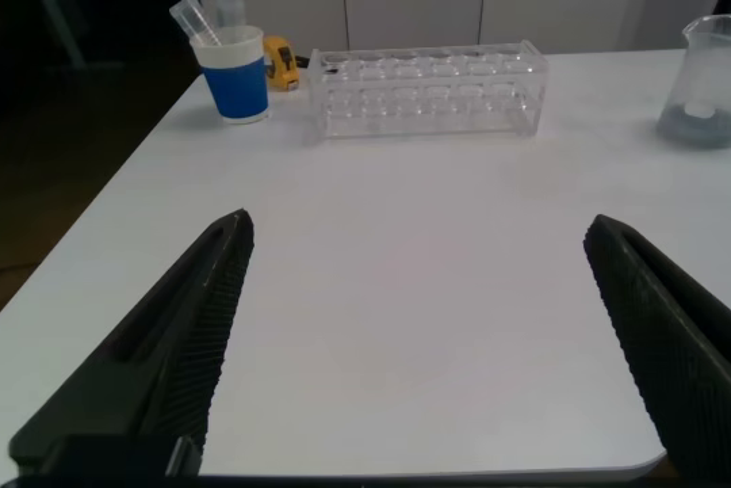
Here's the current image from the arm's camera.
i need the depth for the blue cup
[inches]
18.2 inches
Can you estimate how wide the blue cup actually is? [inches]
2.5 inches
